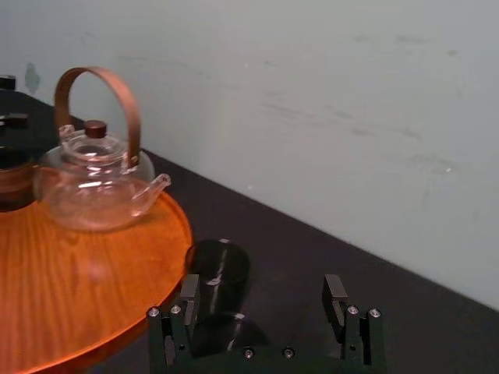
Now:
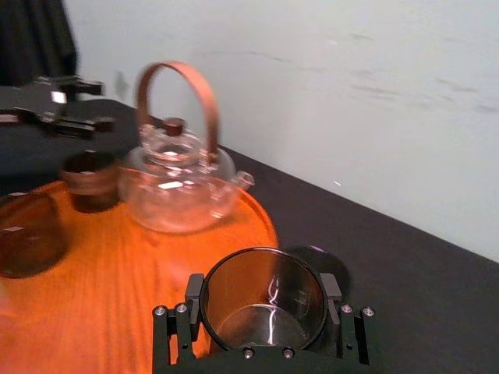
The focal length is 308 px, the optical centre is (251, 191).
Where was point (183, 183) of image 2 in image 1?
[103, 183]
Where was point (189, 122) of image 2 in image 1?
[110, 125]
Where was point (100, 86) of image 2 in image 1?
[14, 80]
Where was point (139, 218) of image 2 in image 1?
[56, 217]
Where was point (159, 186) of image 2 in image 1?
[78, 186]
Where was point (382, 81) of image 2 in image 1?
[285, 102]
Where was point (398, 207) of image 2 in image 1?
[298, 208]
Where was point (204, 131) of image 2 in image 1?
[126, 134]
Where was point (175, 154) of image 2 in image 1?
[95, 155]
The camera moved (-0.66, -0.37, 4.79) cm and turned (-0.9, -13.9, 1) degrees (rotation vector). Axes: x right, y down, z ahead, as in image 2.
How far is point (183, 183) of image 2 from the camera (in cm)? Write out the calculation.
Match in image 1: (103, 183)
Lens distortion: small
With the camera's turn undone = (103, 183) rotated by (0.9, 13.9, -1) degrees = (187, 181)
Parallax in x = 187 - 183 = 4 px, too small to triangulate
Depth by eye: about 34.0 cm
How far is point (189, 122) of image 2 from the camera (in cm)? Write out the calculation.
Match in image 1: (110, 125)
Lens distortion: small
With the camera's turn undone = (110, 125) rotated by (0.9, 13.9, -1) degrees = (191, 127)
Parallax in y = 127 - 122 = 5 px, too small to triangulate
Depth by eye: about 67.8 cm
